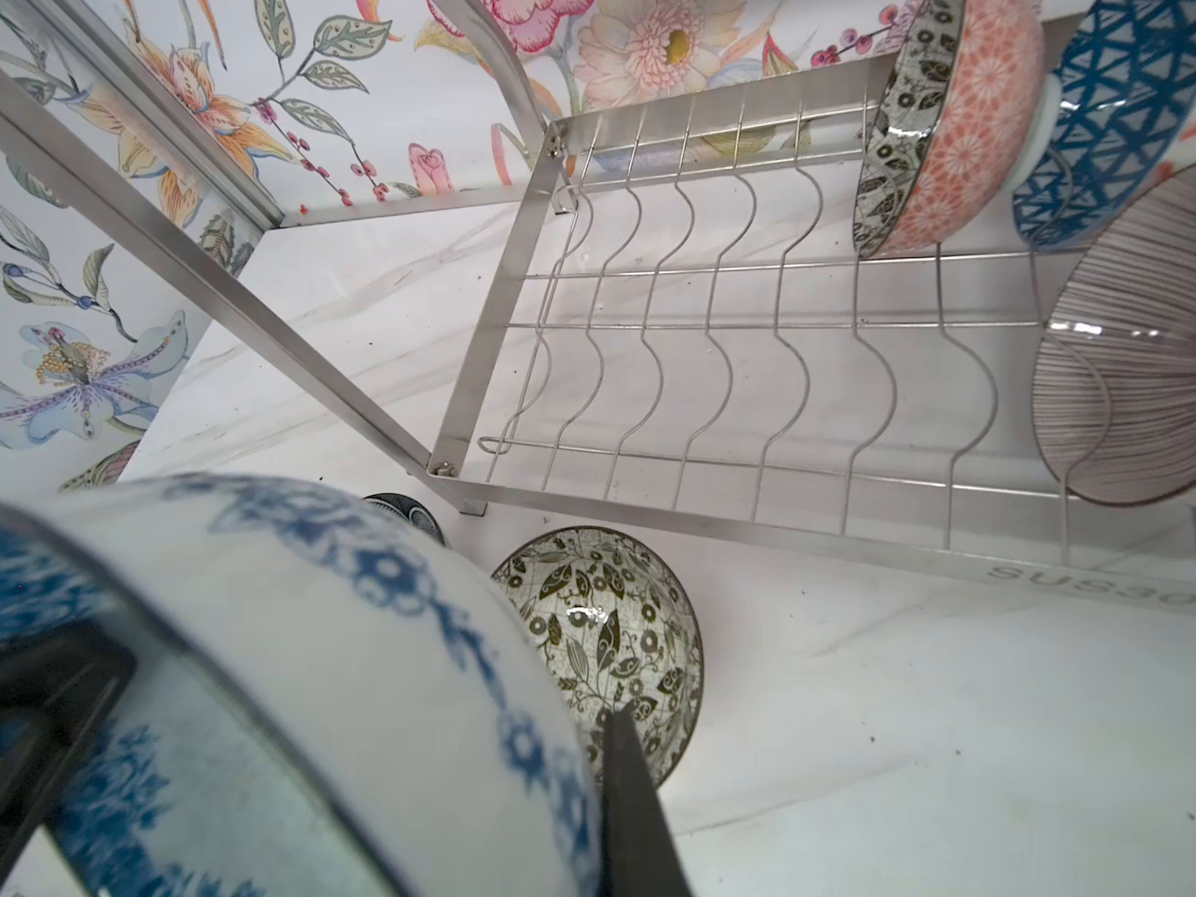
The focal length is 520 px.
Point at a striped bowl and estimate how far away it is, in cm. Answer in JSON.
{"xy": [1184, 360], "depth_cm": 20.5}
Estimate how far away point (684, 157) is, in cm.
38.0
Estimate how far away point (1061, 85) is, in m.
0.264
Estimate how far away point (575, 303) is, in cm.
41.0
